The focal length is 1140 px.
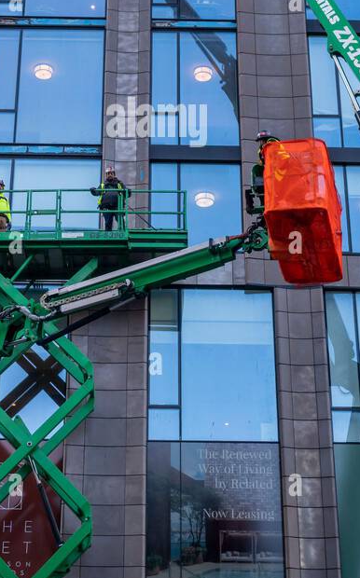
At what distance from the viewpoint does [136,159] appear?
100.0 ft

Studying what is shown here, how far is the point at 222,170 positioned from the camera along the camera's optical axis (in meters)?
30.6

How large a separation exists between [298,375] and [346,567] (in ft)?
15.0

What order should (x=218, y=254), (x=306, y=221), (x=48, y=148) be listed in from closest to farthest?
(x=306, y=221), (x=218, y=254), (x=48, y=148)

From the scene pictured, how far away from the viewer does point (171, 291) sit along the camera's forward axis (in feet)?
97.3

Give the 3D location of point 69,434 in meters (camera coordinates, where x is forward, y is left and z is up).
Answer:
(27.26, 2.59, -3.39)

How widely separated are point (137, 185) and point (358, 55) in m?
6.95

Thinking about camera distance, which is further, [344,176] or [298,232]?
[344,176]

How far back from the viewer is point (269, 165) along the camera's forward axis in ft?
69.6

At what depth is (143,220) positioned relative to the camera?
97.0ft

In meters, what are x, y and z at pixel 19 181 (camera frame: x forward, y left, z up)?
(30.35, 4.30, 2.87)

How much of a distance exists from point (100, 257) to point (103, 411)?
3.73 m

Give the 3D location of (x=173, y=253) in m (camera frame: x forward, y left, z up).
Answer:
(26.41, 0.14, 0.83)

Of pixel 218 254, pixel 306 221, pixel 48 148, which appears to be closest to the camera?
pixel 306 221

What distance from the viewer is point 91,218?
3006cm

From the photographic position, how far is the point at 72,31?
105 feet

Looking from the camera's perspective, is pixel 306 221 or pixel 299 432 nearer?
pixel 306 221

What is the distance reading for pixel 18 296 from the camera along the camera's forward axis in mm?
26932

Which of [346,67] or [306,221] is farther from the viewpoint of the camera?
[346,67]

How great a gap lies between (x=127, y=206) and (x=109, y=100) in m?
3.52

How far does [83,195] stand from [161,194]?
2089 mm

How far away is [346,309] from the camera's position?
2957 centimetres

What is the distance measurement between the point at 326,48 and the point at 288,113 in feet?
8.32
